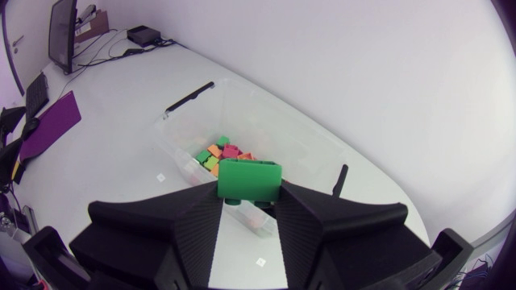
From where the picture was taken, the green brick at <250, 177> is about 8.7 centimetres away.
